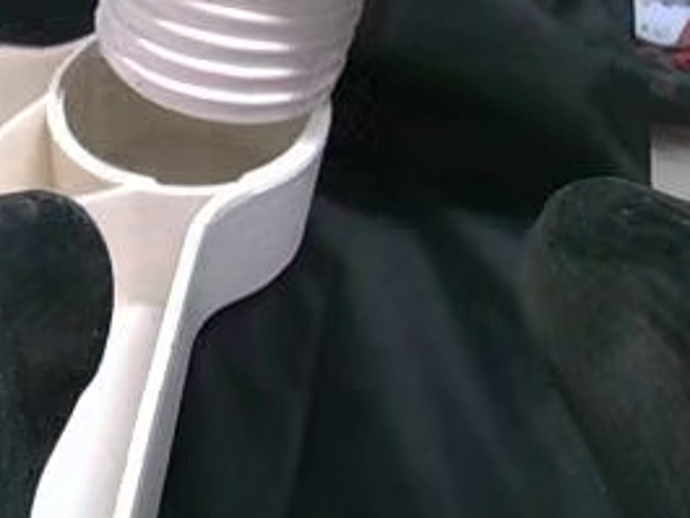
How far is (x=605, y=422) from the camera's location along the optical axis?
8.9 centimetres

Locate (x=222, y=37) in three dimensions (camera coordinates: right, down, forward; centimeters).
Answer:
(-2.2, -3.9, 17.9)

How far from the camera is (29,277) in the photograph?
0.082 m

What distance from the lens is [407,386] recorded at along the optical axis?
215mm

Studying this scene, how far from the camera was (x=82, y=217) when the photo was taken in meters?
0.097

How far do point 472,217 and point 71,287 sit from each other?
16.5 cm

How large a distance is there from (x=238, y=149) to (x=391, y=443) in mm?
65

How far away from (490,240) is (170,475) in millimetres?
93

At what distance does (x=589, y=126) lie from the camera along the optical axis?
0.273 meters

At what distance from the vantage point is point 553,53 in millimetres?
292

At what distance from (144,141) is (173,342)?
0.052 m

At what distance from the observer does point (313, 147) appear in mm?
205

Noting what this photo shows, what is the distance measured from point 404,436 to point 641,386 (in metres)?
0.128

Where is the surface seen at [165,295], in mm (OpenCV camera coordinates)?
(-35, 7, 199)

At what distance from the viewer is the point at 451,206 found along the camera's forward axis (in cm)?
24.6

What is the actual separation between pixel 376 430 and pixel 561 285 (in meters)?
0.115

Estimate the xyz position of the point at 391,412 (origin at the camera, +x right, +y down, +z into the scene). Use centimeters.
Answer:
(0.8, 3.0, 21.1)

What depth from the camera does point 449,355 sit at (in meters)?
0.222
